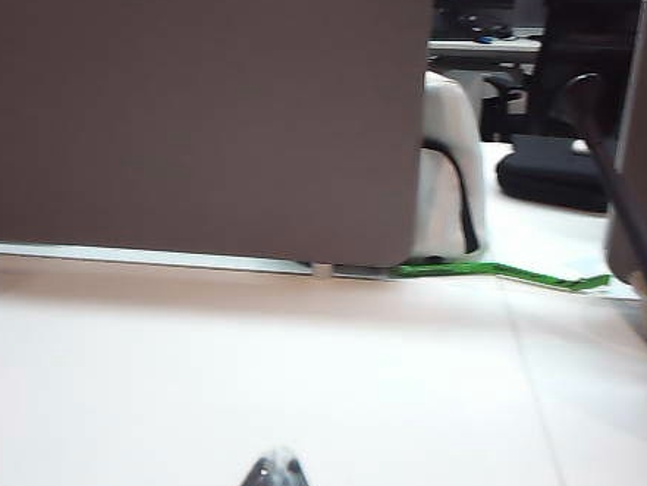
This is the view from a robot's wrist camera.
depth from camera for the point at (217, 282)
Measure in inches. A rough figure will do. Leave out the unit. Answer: 29
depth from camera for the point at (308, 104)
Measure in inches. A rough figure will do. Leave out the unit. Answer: 26
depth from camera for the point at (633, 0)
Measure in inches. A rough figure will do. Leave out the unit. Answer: 107
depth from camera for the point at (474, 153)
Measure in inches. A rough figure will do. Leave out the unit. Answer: 30
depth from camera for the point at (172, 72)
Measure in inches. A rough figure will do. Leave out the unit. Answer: 26
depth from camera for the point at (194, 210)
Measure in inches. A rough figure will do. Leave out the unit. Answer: 29
